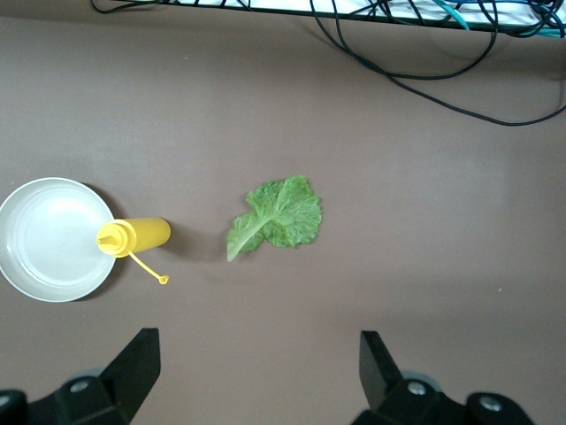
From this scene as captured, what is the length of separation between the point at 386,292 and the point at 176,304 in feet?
1.149

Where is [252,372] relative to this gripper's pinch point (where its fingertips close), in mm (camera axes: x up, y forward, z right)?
(-205, 407, -44)

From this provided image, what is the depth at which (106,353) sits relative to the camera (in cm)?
56.9

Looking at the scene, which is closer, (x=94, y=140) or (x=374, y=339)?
(x=374, y=339)

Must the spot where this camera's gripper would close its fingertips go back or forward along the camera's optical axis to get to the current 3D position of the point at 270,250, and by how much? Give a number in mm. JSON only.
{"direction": "forward", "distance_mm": 402}

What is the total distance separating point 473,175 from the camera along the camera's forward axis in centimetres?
56.2

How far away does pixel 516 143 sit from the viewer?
1.840 feet

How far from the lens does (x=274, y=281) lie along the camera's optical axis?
56.7cm

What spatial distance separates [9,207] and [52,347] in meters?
0.241

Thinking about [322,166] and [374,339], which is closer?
[374,339]

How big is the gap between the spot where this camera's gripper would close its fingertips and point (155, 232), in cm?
37.3

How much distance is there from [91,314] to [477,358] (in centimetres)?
65.1

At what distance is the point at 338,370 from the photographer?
571mm

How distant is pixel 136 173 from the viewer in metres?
0.560

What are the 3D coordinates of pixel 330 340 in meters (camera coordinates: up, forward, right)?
(-0.211, 0.570, 0.075)

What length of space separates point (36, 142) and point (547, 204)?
33.56 inches

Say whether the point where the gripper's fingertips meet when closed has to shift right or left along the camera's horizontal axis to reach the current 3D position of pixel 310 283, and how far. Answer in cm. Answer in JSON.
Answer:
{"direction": "right", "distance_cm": 5.3}

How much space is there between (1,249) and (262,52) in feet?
1.720

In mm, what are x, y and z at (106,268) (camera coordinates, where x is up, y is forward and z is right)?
(-87, 544, -286)

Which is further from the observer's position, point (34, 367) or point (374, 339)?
point (34, 367)

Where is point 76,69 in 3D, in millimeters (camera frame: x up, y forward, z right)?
(237, 555, -342)

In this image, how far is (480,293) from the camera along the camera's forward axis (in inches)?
22.37

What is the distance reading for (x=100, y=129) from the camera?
21.95 inches

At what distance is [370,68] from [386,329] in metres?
0.432

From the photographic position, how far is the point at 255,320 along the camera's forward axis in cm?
56.9
